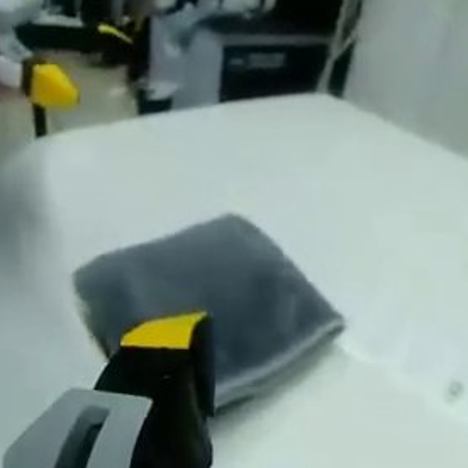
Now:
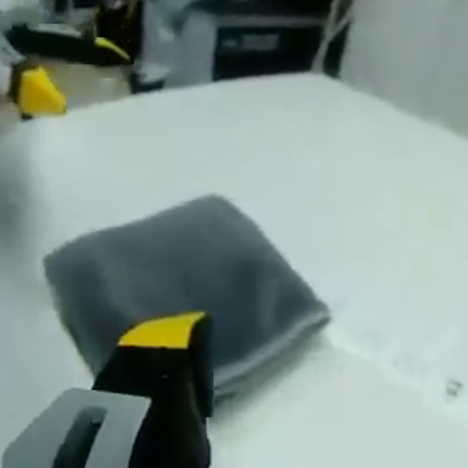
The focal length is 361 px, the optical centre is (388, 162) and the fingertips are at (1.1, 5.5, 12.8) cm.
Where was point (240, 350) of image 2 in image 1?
[257, 357]
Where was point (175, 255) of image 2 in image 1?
[198, 270]
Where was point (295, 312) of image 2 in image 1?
[311, 322]
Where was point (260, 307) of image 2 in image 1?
[278, 319]
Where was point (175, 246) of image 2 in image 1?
[198, 262]
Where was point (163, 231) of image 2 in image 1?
[186, 248]
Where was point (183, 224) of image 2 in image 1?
[205, 241]
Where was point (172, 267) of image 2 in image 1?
[196, 281]
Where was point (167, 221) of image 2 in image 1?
[189, 238]
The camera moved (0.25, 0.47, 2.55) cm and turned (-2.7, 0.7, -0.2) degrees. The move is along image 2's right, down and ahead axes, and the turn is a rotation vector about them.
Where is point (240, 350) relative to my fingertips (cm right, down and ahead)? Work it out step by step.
In image 1: (257, 357)
Lens distortion: too large to triangulate
Estimated depth ≈ 19.7 cm
Right of the camera ≈ -9.6 cm
Down from the camera ≈ 12.2 cm
Offset = (right, down, depth) − fingertips = (-9.6, 12.2, 19.7) − (1.1, 5.5, 12.8) = (-10.7, 6.7, 6.9) cm
Between the fingers? no
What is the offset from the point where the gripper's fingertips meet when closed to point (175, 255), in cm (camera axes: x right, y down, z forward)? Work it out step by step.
In image 1: (198, 270)
Lens distortion: too large to triangulate
Estimated depth ≈ 22.8 cm
Right of the camera ≈ -15.8 cm
Down from the camera ≈ 6.9 cm
Offset = (right, down, depth) − fingertips = (-15.8, 6.9, 22.8) − (1.1, 5.5, 12.8) = (-16.9, 1.4, 10.0) cm
Between the fingers? no
